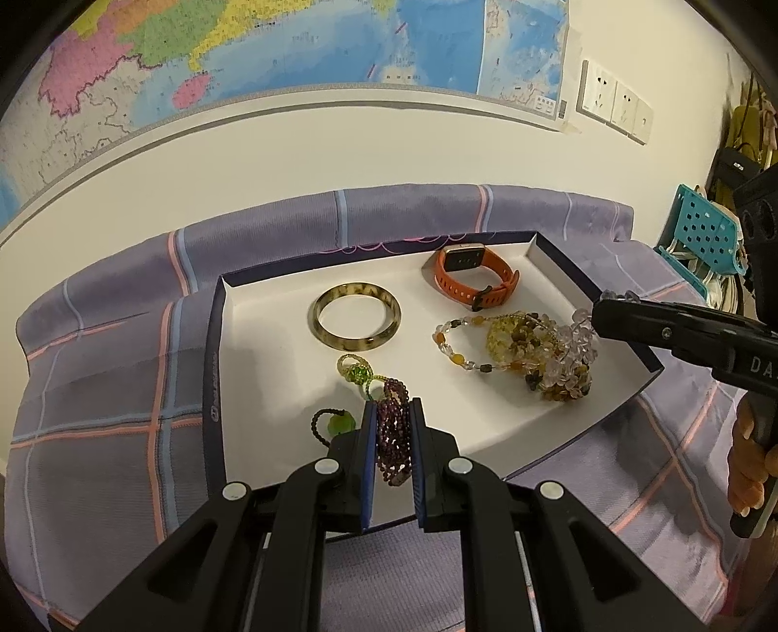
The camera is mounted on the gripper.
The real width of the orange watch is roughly 2.7 in.
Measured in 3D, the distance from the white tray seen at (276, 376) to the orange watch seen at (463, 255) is 7.0 in.
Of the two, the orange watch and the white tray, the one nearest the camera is the white tray.
